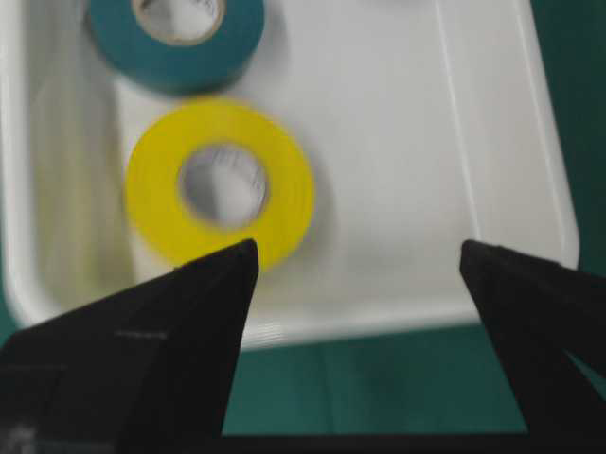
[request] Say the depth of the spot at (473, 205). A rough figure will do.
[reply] Approx. 12 in.
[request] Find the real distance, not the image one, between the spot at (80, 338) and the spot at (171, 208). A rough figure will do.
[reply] Approx. 6 in.
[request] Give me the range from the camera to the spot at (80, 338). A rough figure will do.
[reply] Approx. 3 in.
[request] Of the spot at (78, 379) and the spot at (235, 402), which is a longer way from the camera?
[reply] The spot at (235, 402).
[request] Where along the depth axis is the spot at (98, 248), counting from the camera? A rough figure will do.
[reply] Approx. 10 in.
